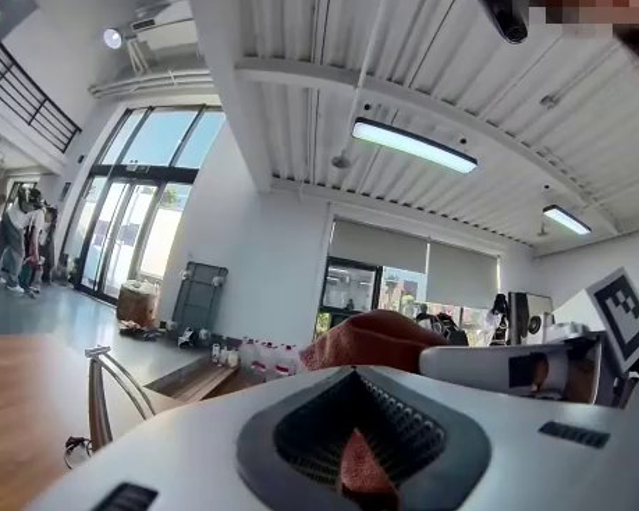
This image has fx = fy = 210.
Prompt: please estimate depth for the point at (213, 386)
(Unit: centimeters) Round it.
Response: ~166 cm.

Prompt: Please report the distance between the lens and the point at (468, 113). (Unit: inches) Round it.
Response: ~56 in.

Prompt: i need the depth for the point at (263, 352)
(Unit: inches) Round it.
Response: ~101 in.

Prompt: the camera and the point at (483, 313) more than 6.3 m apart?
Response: No.

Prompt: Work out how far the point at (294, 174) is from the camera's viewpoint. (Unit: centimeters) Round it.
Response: ~311 cm.

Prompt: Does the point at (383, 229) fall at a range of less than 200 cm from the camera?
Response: No.

